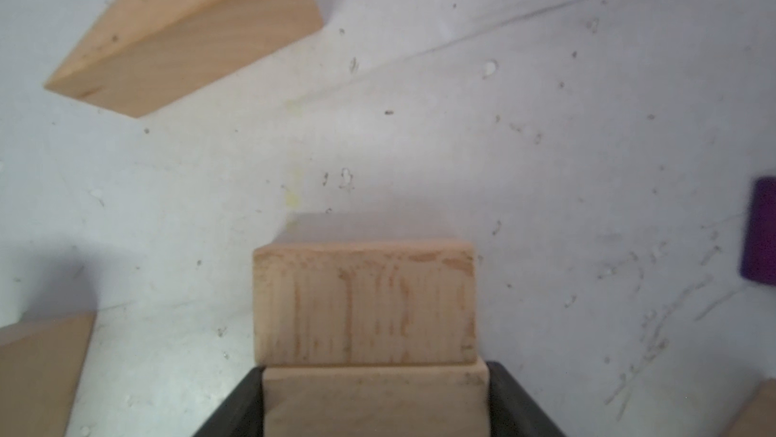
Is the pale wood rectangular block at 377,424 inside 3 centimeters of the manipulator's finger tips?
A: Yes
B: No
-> A
